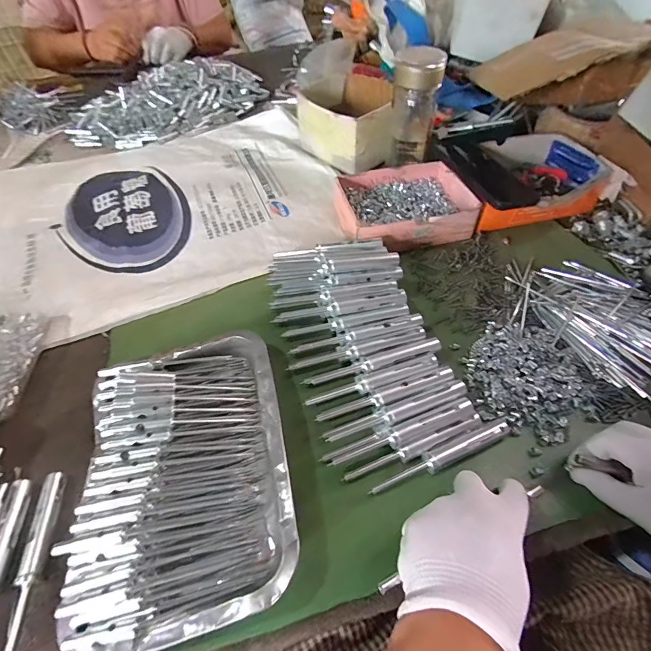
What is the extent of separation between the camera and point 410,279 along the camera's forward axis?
19.13 inches

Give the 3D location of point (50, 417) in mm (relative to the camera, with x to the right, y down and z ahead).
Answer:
(-299, 100, 398)

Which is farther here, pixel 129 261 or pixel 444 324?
pixel 129 261

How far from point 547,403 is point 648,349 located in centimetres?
14.4

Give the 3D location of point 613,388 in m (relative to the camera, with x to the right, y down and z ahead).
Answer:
(0.300, 0.066, 0.381)

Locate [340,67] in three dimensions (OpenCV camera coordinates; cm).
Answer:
(3.1, -51.1, 72.6)

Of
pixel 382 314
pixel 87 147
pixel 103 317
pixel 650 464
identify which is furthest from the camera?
pixel 87 147

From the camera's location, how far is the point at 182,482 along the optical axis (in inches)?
12.37

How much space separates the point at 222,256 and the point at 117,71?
0.715 meters

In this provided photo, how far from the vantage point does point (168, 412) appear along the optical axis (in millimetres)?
341

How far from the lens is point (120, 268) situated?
518 millimetres

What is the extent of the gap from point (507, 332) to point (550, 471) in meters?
0.156

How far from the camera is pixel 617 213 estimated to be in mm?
529

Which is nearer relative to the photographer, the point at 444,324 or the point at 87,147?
the point at 444,324

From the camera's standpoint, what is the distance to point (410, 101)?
19.91 inches

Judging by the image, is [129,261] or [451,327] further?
[129,261]

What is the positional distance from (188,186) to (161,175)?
63 millimetres

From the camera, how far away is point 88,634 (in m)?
0.255

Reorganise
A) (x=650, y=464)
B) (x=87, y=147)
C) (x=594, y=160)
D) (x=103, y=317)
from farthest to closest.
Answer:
(x=87, y=147)
(x=594, y=160)
(x=103, y=317)
(x=650, y=464)

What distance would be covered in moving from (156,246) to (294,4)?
247.0cm

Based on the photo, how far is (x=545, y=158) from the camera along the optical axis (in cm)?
60.0

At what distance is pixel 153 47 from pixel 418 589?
46.37 inches

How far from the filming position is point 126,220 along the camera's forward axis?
572mm
